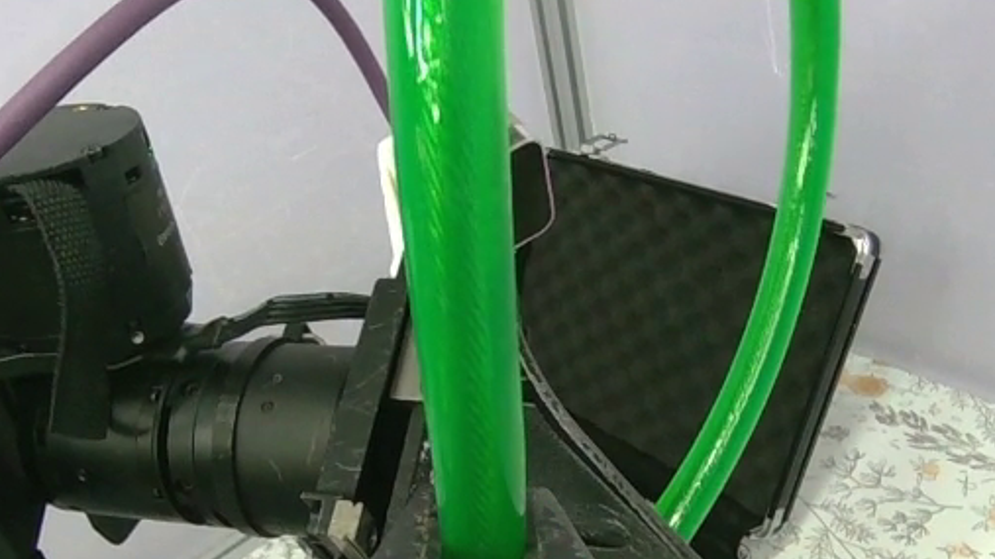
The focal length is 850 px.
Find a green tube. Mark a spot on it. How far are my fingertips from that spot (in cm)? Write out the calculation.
Where the fingertips would meet: at (484, 508), depth ~ 14.9 cm
Green tube: at (477, 473), depth ~ 10.8 cm
Ahead = object depth - fingertip depth = 10.8 - 14.9 = -4.1 cm
Right of the fingertips ~ -0.1 cm
Down from the fingertips ~ -0.9 cm
Total distance = sqrt(ahead**2 + right**2 + down**2) = sqrt((-4.1)**2 + (-0.1)**2 + (-0.9)**2) = 4.2 cm
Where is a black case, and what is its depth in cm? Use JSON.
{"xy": [644, 261], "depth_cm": 62.6}
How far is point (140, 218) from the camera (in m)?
0.21
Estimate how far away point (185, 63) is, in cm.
62.1
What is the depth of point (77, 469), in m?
0.24
